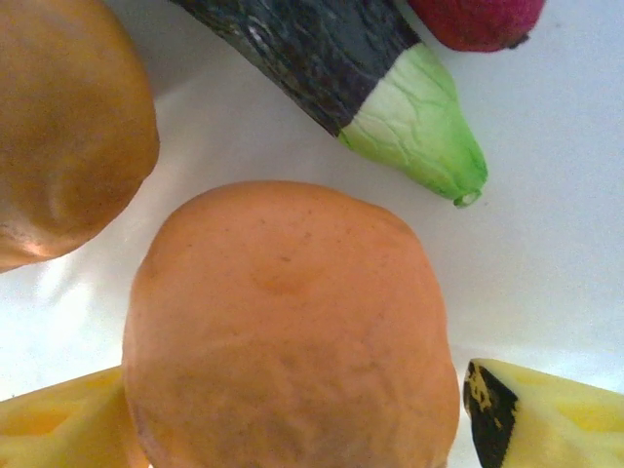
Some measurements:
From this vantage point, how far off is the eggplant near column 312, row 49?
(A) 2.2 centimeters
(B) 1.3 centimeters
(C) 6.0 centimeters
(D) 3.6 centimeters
C
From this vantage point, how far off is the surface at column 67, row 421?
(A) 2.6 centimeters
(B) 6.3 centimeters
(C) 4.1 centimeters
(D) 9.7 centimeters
B
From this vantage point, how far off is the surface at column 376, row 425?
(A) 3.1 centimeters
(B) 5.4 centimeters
B
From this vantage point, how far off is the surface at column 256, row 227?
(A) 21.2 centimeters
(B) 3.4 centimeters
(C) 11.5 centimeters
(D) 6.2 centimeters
D
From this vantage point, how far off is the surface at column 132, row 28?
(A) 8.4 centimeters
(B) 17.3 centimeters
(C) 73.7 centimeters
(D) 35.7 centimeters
A
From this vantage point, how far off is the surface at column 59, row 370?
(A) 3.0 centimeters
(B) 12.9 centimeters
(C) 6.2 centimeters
B
